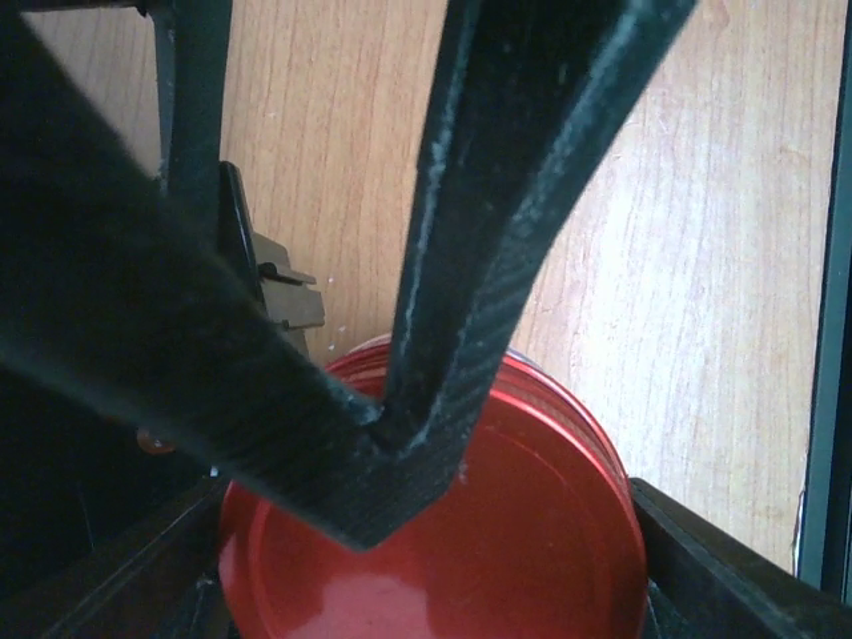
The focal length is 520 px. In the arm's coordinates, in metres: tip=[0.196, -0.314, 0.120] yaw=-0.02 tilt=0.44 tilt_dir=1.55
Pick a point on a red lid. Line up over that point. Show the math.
Red lid: pixel (530, 551)
Going straight down, the gripper lands at: (425, 509)
Error right in the picture: about 0.014 m
Error up in the picture: about 0.003 m
Picture right, in the arm's axes = (cos(yaw), sin(yaw)) = (cos(-0.02), sin(-0.02)) = (1.000, -0.020)
Picture up, in the arm's axes = (-sin(yaw), cos(yaw)) = (0.020, 1.000)
Move = error right * picture right + error up * picture up = 0.014 * (1.000, -0.020) + 0.003 * (0.020, 1.000) = (0.014, 0.003) m
Goal = tip + move = (0.196, -0.314) + (0.014, 0.003) = (0.210, -0.311) m
Distance to move = sqrt(0.014^2 + 0.003^2) = 0.014 m
Lined up before moving (within 0.02 m)? 0.014 < 0.02, so yes
